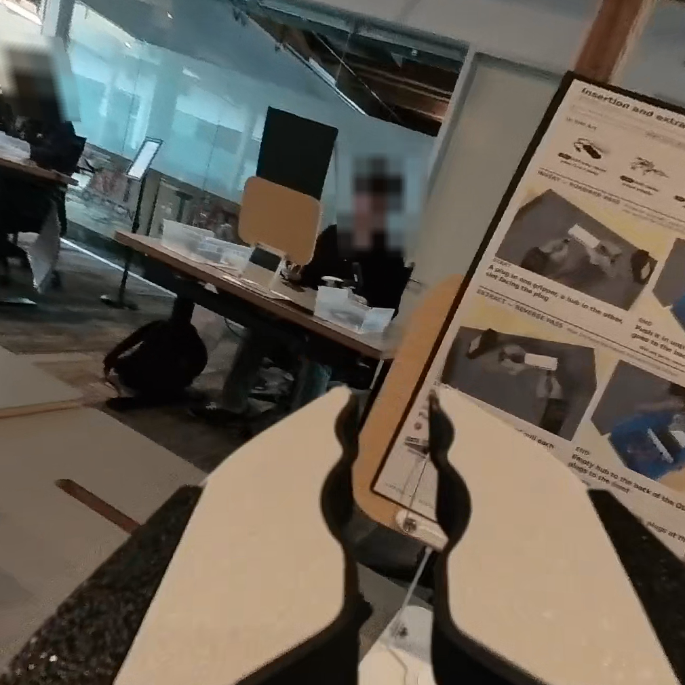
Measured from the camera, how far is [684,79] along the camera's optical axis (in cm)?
332.0

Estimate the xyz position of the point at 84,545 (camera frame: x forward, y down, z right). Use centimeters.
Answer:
(53.8, 20.7, -25.0)

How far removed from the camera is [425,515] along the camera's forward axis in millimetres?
448

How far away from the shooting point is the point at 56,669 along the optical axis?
0.207ft

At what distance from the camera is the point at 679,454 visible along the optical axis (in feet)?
1.332

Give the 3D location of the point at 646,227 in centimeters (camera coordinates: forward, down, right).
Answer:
(47.0, -9.3, 26.5)

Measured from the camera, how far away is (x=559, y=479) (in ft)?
0.298

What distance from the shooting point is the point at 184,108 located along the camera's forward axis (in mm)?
5176

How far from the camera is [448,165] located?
405.0 cm

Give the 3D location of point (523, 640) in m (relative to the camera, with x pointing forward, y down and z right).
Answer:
(0.062, 0.038, 0.023)

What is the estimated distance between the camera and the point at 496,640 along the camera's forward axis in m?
0.062

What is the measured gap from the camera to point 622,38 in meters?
2.303
